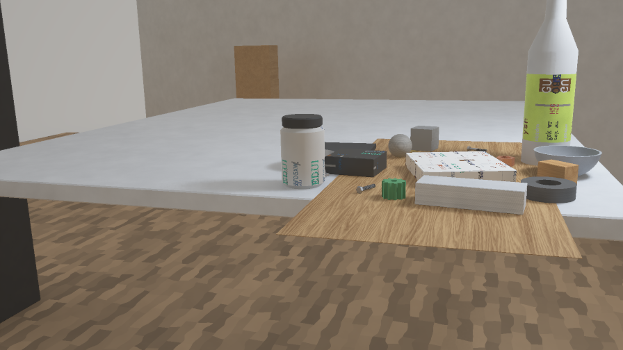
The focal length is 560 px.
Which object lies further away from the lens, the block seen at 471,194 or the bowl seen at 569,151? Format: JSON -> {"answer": "bowl"}
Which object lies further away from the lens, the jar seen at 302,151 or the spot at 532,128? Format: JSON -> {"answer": "spot at 532,128"}
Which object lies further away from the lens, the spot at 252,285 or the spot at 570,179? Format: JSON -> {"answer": "spot at 252,285"}
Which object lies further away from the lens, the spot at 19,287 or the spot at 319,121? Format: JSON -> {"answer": "spot at 19,287"}
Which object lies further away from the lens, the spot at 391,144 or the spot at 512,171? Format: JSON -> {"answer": "spot at 391,144"}
